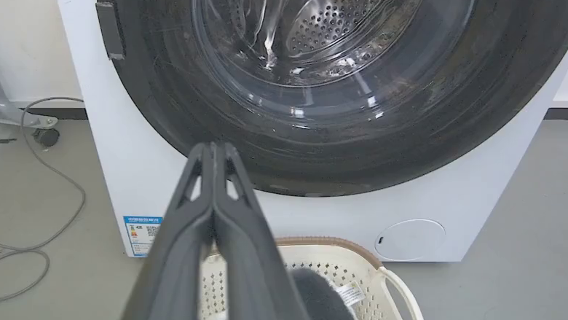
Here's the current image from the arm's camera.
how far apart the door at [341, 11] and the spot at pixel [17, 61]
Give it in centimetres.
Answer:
96.7 cm
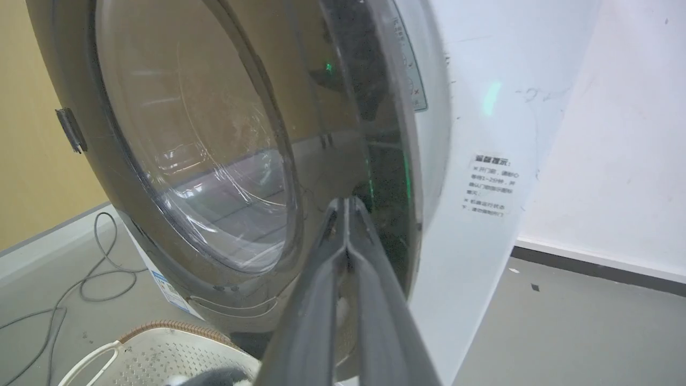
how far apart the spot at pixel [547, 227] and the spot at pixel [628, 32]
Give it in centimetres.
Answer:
46.5 cm
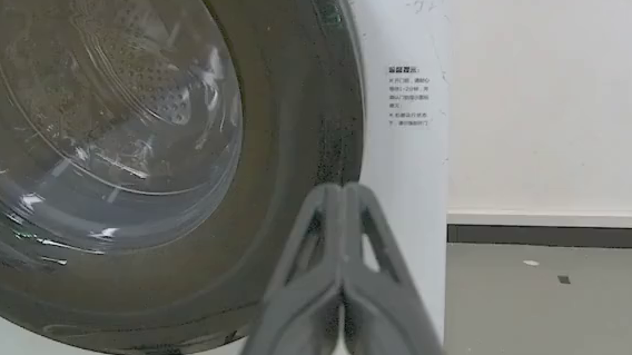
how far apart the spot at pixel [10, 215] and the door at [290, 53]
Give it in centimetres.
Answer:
34.3 cm
